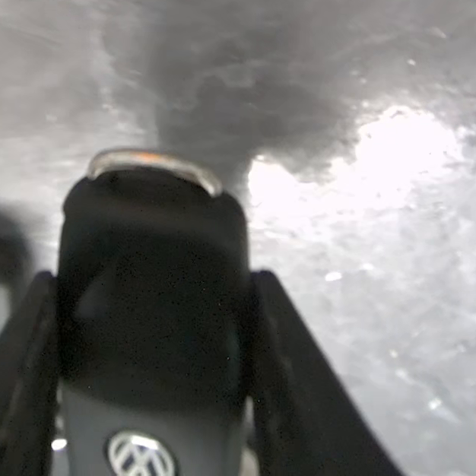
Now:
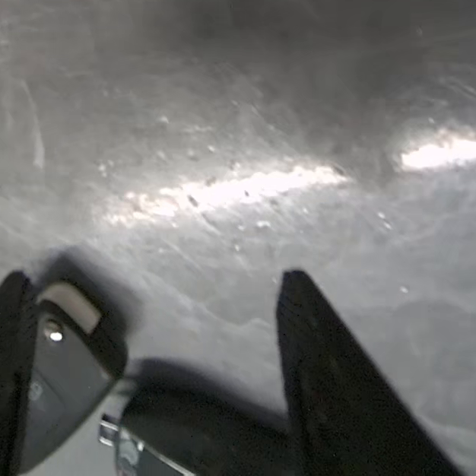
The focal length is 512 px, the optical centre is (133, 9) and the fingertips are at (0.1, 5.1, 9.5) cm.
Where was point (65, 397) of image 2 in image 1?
out of view
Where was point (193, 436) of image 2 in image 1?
out of view
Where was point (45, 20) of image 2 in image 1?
[221, 149]
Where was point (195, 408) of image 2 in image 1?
out of view
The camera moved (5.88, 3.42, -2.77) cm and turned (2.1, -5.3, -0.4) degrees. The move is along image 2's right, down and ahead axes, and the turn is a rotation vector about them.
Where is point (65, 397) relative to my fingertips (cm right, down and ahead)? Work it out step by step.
Same point in image 1: out of view, so can't triangulate
Depth ≈ 15.3 cm
Right of the camera ≈ -2.1 cm
Down from the camera ≈ 10.8 cm
Offset = (right, down, depth) - fingertips = (-2.1, 10.8, 15.3) - (0.1, 5.1, 9.5) = (-2.2, 5.7, 5.8) cm
Between the fingers? no
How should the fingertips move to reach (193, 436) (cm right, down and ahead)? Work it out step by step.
Same point in image 1: out of view, so can't triangulate
Depth ≈ 14.5 cm
Right of the camera ≈ 1.7 cm
Down from the camera ≈ 11.3 cm
Offset = (right, down, depth) - fingertips = (1.7, 11.3, 14.5) - (0.1, 5.1, 9.5) = (1.6, 6.2, 5.0) cm
Between the fingers? no
